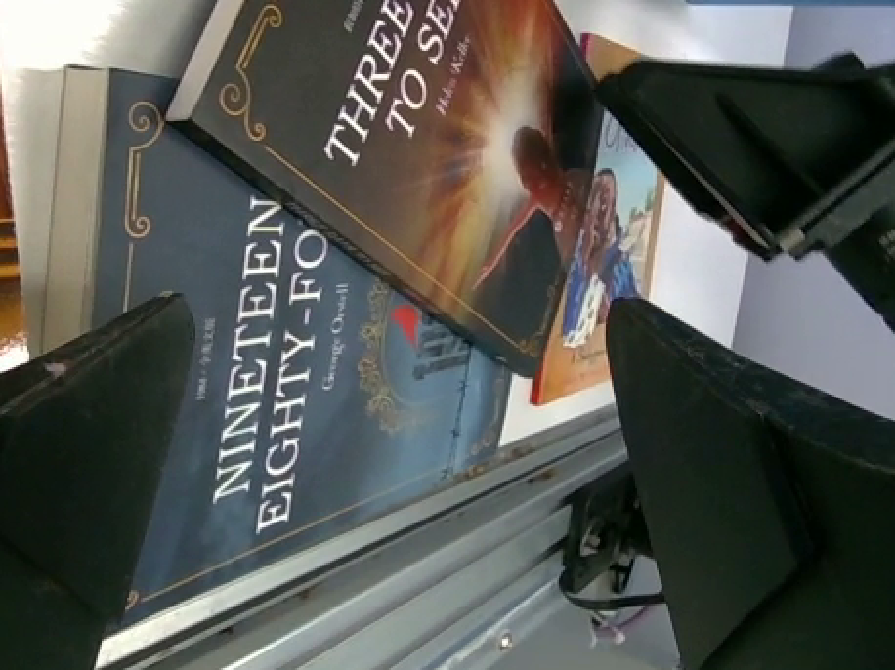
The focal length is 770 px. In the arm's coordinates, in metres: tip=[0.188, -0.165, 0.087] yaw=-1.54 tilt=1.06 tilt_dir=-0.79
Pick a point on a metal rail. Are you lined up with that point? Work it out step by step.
Metal rail: at (383, 567)
Spot straight below the gripper: (184, 249)
Error right in the image ≈ 0.103 m
Error up in the image ≈ -0.172 m
Image right, in the arm's axes = (cos(yaw), sin(yaw)) = (cos(-1.54), sin(-1.54)) = (0.031, -1.000)
Image up, in the arm's axes = (-sin(yaw), cos(yaw)) = (1.000, 0.031)
Move = error right * image right + error up * image up = 0.103 * (0.031, -1.000) + (-0.172) * (1.000, 0.031) = (-0.169, -0.108) m
New position = tip + move = (0.188, -0.165) + (-0.169, -0.108) = (0.019, -0.273) m
Distance to move = sqrt((-0.169)^2 + (-0.108)^2) = 0.201 m
Lined up (within 0.02 m)? 0.201 >= 0.02, so no
